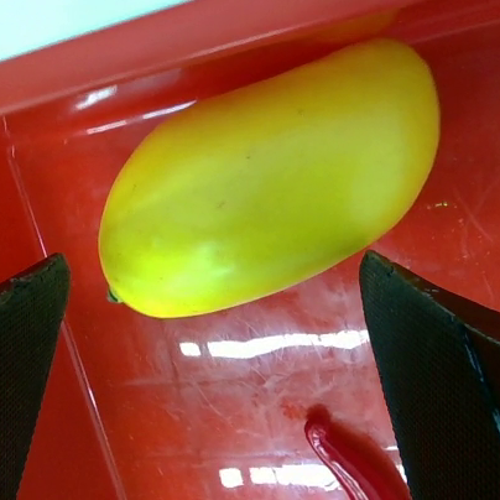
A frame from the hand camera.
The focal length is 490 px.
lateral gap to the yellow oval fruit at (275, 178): right by 1.8 centimeters
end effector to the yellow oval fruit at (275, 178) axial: 0.5 centimeters
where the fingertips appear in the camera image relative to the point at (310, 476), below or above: above
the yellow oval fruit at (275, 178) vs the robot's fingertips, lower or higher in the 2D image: higher
